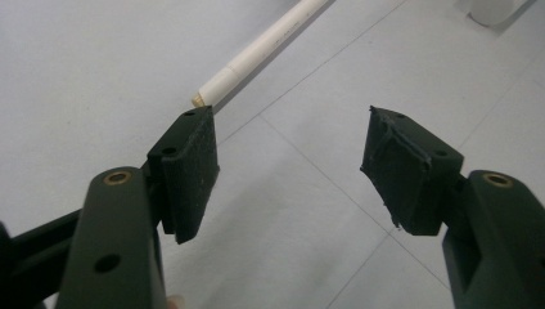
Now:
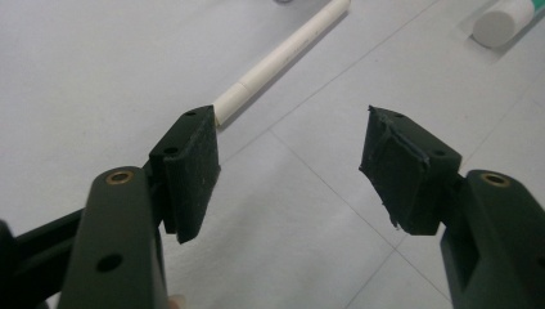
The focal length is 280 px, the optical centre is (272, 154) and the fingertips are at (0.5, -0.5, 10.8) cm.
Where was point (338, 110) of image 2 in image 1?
[331, 93]
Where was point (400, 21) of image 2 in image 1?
[395, 1]
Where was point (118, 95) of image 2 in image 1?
[104, 83]
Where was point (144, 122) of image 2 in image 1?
[131, 110]
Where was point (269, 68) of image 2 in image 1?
[258, 52]
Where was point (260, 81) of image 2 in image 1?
[249, 65]
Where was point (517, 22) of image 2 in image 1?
out of view
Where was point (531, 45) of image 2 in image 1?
[531, 22]
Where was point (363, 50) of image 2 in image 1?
[356, 32]
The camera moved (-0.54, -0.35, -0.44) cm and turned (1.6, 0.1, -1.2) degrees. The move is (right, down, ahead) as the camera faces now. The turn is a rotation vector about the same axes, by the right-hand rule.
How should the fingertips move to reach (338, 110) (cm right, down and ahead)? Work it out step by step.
Match in image 1: (331, 93)
Lens distortion: small
Without the rotation = (331, 93) rotated by (-1.6, -0.1, 1.2) degrees = (331, 102)
Parallax in y = 102 - 110 = -8 px, too small to triangulate
Estimated depth ≈ 17.4 cm
Right of the camera = (x - centre x) · depth / focal length = (338 - 272) · 17.4 / 280 = 4.1 cm
Down from the camera = (y - centre y) · depth / focal length = (110 - 154) · 17.4 / 280 = -2.7 cm
From the fingertips = (right, down, depth) - fingertips = (4.1, -2.7, 17.4) - (0.5, -0.5, 10.8) = (3.6, -2.2, 6.6) cm
Between the fingers? no
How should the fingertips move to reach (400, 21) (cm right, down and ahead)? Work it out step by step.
Match in image 1: (395, 1)
Lens distortion: small
Without the rotation = (395, 1) rotated by (-1.6, -0.1, 1.2) degrees = (396, 14)
Parallax in y = 14 - 21 = -7 px, too small to triangulate
Estimated depth ≈ 21.3 cm
Right of the camera = (x - centre x) · depth / focal length = (400 - 272) · 21.3 / 280 = 9.7 cm
Down from the camera = (y - centre y) · depth / focal length = (21 - 154) · 21.3 / 280 = -10.1 cm
From the fingertips = (right, down, depth) - fingertips = (9.7, -10.1, 21.3) - (0.5, -0.5, 10.8) = (9.2, -9.6, 10.5) cm
Between the fingers? no
